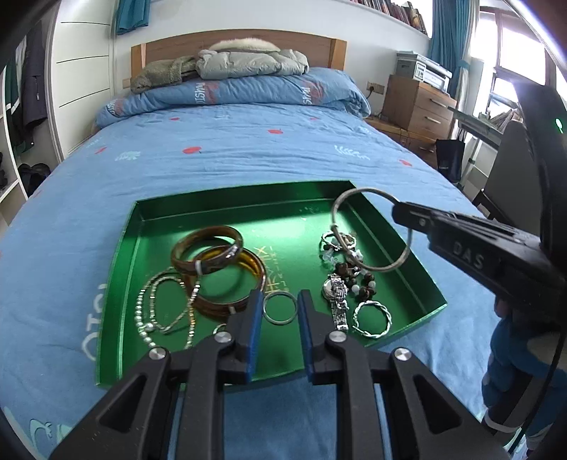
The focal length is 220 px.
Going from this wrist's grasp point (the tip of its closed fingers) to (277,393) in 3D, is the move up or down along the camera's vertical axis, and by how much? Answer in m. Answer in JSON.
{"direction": "down", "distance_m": 0.078}

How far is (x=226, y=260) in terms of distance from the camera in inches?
7.16

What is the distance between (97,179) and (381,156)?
0.710 meters

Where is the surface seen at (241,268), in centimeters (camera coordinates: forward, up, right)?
(21.0, -3.0, -3.9)

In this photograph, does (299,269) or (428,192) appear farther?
(428,192)

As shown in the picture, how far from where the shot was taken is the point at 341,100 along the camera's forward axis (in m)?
1.014

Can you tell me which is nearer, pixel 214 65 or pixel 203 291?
pixel 203 291

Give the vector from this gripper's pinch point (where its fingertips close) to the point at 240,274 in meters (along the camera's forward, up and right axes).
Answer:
(0.075, 0.000, -0.039)

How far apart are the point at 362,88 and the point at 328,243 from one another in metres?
1.782

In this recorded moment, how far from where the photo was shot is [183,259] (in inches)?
8.14

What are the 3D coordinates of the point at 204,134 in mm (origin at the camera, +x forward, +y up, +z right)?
(519, 283, -208)

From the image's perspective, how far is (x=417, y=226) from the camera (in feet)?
0.449

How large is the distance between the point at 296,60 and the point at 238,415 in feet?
4.467

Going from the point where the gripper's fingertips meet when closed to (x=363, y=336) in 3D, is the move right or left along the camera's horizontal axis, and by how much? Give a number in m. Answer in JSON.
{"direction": "right", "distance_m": 0.071}

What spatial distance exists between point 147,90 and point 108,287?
115.7 cm

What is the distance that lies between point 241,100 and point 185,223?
0.931m

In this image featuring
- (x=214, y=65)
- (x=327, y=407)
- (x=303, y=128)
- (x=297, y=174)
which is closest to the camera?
(x=327, y=407)

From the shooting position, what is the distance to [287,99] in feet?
3.108

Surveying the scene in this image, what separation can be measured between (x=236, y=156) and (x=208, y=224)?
0.217 metres

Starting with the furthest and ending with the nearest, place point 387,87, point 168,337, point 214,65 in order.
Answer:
point 387,87 → point 214,65 → point 168,337

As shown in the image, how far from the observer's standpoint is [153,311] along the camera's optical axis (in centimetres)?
16.3

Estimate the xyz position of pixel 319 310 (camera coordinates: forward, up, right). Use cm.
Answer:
(18.4, -6.4, 3.4)

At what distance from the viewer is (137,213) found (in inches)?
8.95

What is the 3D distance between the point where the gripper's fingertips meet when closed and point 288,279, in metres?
0.077

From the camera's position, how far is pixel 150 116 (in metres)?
0.761

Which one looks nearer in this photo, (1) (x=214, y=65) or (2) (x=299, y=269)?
(2) (x=299, y=269)

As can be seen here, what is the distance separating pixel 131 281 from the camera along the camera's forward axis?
0.181m
